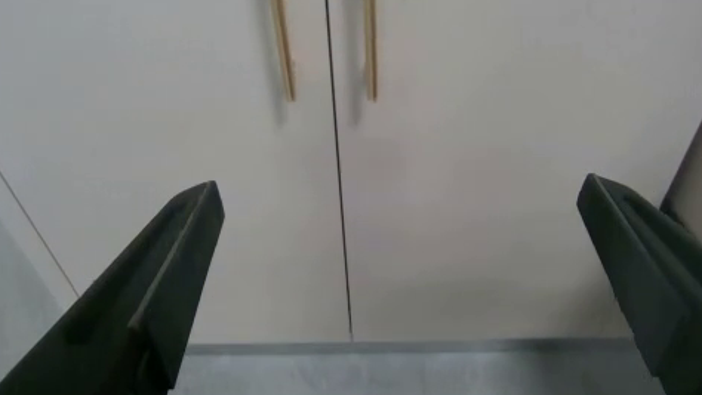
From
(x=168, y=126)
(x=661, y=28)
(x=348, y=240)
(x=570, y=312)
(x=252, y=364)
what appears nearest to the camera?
(x=661, y=28)

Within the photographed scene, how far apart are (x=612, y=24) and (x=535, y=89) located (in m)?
0.087

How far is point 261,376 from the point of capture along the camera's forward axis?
0.819 m

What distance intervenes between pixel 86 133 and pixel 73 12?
0.431 ft

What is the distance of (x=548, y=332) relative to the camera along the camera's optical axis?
0.729 m

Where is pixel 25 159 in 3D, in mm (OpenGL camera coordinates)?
(-366, 43, -551)

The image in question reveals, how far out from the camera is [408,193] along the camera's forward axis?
56.6 cm

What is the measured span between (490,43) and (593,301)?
437 millimetres

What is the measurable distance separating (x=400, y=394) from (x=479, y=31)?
0.588 m

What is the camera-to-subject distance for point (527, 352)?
2.720 ft

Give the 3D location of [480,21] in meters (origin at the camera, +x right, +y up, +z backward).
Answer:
(0.119, 0.161, -0.443)

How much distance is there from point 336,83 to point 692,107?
373 mm

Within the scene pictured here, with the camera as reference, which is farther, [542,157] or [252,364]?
[252,364]

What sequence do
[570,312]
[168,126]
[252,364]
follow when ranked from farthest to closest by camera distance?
[252,364]
[570,312]
[168,126]

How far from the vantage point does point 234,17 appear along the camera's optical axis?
44.6 centimetres

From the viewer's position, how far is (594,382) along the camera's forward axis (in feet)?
2.586

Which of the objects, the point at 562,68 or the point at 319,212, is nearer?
the point at 562,68

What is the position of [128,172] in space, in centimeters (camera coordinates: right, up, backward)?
(-25.5, 2.8, -55.9)

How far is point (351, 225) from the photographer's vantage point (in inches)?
23.55

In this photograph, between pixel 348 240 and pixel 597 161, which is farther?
pixel 348 240

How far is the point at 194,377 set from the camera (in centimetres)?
82.5

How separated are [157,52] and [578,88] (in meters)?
0.415

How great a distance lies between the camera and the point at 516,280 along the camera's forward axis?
0.658 m
